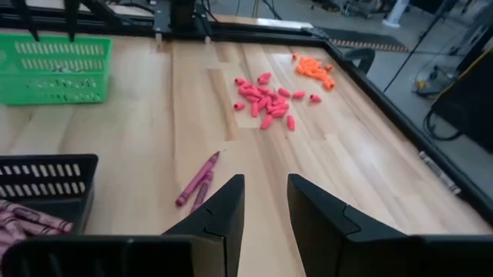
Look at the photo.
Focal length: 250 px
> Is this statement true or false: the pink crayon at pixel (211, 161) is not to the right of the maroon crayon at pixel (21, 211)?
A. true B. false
B
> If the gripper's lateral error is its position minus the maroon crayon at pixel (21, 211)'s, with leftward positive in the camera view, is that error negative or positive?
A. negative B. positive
A
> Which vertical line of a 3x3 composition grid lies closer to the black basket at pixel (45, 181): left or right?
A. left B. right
A
